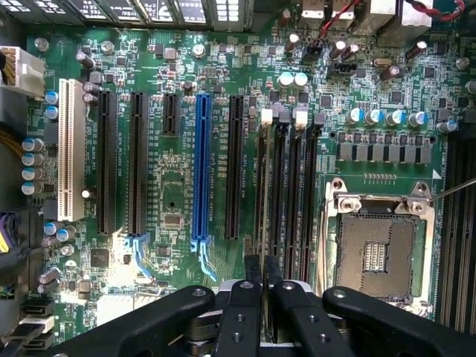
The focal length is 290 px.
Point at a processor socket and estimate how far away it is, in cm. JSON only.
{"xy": [375, 249], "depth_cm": 19.1}
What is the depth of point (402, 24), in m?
0.157
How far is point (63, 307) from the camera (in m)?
0.191
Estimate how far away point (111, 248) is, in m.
0.190
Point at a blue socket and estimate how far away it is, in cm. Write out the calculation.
Pixel: (200, 171)
Edge pixels: (200, 240), (204, 94)
Size in the image = √((204 − 200)² + (240 − 94)²) = 146 px
True size ≈ 8.9 cm
Distance from the camera = focal length × true size ÷ size in the image = 290 × 8.9 ÷ 146 = 17.7 cm
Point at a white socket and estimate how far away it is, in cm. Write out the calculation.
Pixel: (71, 149)
Edge pixels: (70, 221), (72, 79)
Size in the image = √((72 − 70)² + (221 − 79)²) = 142 px
True size ≈ 8.4 cm
Distance from the camera = focal length × true size ÷ size in the image = 290 × 8.4 ÷ 142 = 17.2 cm
